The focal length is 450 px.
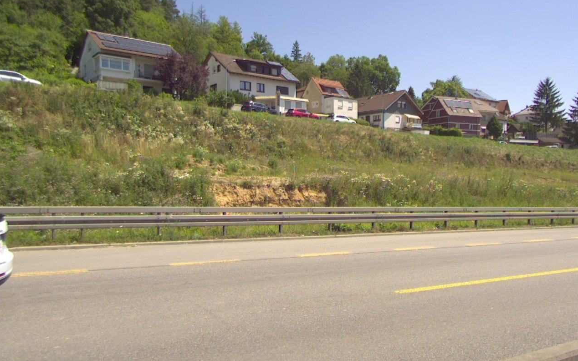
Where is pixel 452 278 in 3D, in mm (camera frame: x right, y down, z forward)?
(2764, 1594, 7606)

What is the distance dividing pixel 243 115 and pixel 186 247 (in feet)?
97.6

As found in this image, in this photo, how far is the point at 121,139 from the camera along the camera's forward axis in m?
28.5

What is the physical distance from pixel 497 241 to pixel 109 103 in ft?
87.7

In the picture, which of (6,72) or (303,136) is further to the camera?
(303,136)

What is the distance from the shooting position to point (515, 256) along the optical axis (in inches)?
413

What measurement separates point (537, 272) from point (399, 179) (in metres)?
16.2

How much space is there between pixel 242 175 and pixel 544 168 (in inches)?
2616

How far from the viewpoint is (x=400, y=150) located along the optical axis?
50881 mm

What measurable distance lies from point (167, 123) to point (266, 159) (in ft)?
27.6

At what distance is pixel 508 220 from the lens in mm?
21288

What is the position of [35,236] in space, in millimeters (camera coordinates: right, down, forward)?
(-2905, 611, 5061)

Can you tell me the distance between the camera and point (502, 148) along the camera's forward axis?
232 ft

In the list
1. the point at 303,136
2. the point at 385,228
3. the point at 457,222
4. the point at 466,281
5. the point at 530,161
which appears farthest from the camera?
the point at 530,161

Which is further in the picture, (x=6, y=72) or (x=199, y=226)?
(x=6, y=72)

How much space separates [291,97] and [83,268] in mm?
63826

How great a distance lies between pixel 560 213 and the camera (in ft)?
75.7

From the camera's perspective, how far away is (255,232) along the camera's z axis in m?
13.7

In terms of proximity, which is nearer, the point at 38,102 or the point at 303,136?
the point at 38,102

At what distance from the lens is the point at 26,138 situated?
79.5 ft

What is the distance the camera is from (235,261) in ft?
28.8

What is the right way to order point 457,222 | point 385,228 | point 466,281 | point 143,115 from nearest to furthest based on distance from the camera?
point 466,281, point 385,228, point 457,222, point 143,115

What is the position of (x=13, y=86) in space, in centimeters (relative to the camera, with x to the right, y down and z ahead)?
(-1717, -562, 2769)
